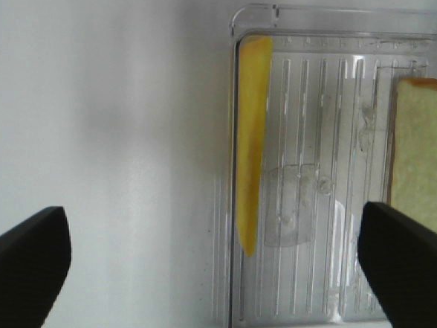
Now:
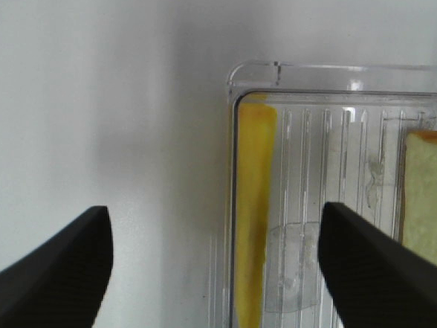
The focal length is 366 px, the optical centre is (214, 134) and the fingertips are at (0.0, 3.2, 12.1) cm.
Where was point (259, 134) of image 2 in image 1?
[256, 65]
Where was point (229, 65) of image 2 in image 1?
[232, 11]
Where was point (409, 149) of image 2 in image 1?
[400, 95]
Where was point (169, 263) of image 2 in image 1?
[177, 200]
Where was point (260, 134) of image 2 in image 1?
[258, 65]
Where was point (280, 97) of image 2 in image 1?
[280, 45]
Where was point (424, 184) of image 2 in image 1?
[412, 126]
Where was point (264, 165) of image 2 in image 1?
[261, 95]
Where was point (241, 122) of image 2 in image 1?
[241, 56]
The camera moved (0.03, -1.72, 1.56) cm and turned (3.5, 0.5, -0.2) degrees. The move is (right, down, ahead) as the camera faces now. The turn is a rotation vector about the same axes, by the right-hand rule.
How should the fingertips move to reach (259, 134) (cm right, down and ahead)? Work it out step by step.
Match in image 1: (256, 65)
Lens distortion: small
With the camera's turn undone = (256, 65) rotated by (-3.5, -0.5, 0.2) degrees = (253, 88)
Parallax in y = 88 − 134 = -46 px
Pixels from centre = 88 − 134 = -46 px
Depth = (focal length × move down − pixels from centre × move ahead) ÷ parallax = (366 × (-1.72) − (-46) × 1.56) ÷ (-46) = (-629.52 − (-71.76)) ÷ (-46) = -557.76 ÷ (-46) = 12.1 cm
Right of the camera = (x − centre x) × depth ÷ focal length = (259 − 214) × 12.1 ÷ 366 = 1.5 cm
Down from the camera = (y − centre y) × depth ÷ focal length = (134 − 134) × 12.1 ÷ 366 = 0.0 cm
Offset = (right, down, depth) − fingertips = (1.5, 0.0, 12.1) − (0.0, 3.2, 12.1) = (1.5, -3.2, 0.0) cm
Would closing now pinch that exact spot? no
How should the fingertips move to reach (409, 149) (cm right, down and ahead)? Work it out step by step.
Match in image 1: (400, 95)
Lens distortion: small
With the camera's turn undone = (400, 95) rotated by (-3.5, -0.5, 0.2) degrees = (395, 118)
Parallax in y = 118 − 149 = -31 px
Pixels from centre = 118 − 134 = -16 px
Depth = (focal length × move down − pixels from centre × move ahead) ÷ parallax = (366 × (-1.72) − (-16) × 1.56) ÷ (-31) = (-629.52 − (-24.96)) ÷ (-31) = -604.56 ÷ (-31) = 19.5 cm
Right of the camera = (x − centre x) × depth ÷ focal length = (409 − 214) × 19.5 ÷ 366 = 10.4 cm
Down from the camera = (y − centre y) × depth ÷ focal length = (149 − 134) × 19.5 ÷ 366 = 0.8 cm
Offset = (right, down, depth) − fingertips = (10.4, 0.8, 19.5) − (0.0, 3.2, 12.1) = (10.4, -2.4, 7.4) cm
Would closing now pinch that exact spot? no
